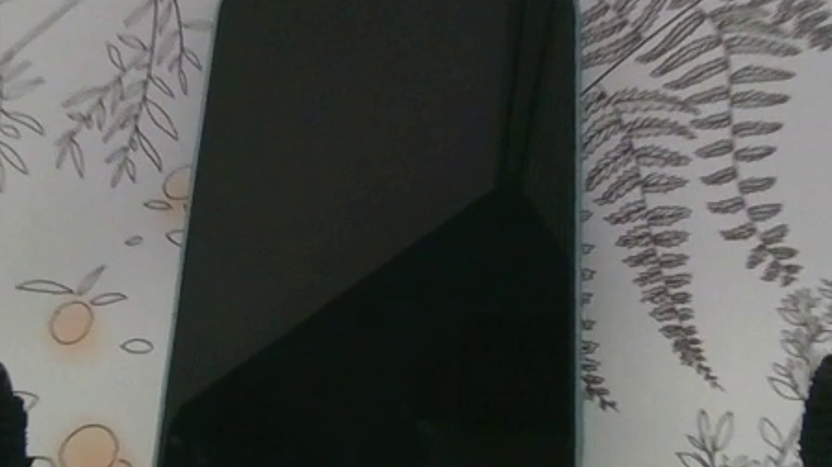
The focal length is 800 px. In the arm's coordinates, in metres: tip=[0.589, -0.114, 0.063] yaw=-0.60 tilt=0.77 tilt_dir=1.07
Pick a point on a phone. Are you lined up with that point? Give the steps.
Phone: at (369, 445)
Spot straight below the gripper: (447, 407)
Gap right in the image: about -0.013 m
Gap up in the image: about -0.006 m
Image right, in the arm's axes = (cos(yaw), sin(yaw)) = (cos(-0.60), sin(-0.60)) = (0.825, -0.565)
Image up, in the arm's axes = (-sin(yaw), cos(yaw)) = (0.565, 0.825)
Move = gap right * image right + gap up * image up = -0.013 * (0.825, -0.565) + (-0.006) * (0.565, 0.825) = (-0.014, 0.002) m
Target = tip + move = (0.589, -0.114) + (-0.014, 0.002) = (0.575, -0.112) m
Length of the move = sqrt((-0.014)^2 + 0.002^2) = 0.014 m
Lined up (within 0.02 m)? 0.014 < 0.02, so yes
